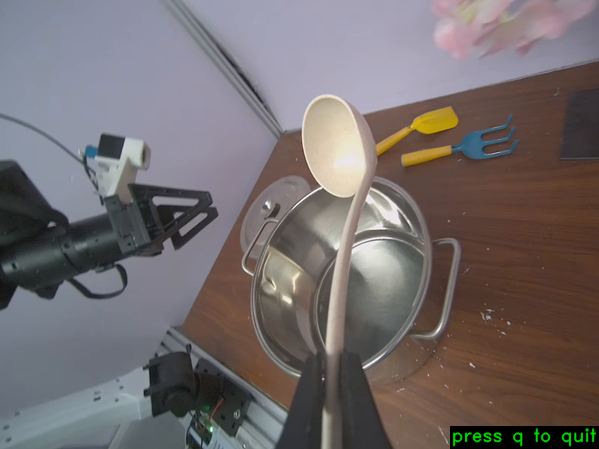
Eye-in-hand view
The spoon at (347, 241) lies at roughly 13.4cm from the camera.
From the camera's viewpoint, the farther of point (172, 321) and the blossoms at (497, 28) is point (172, 321).
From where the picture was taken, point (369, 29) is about 58.2cm away.
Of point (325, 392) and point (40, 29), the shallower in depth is point (325, 392).
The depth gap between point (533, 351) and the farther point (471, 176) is 14.6cm.
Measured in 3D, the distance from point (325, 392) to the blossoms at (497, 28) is 20.7cm.
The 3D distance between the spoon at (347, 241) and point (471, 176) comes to 42.1cm.
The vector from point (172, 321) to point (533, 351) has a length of 86.8cm.
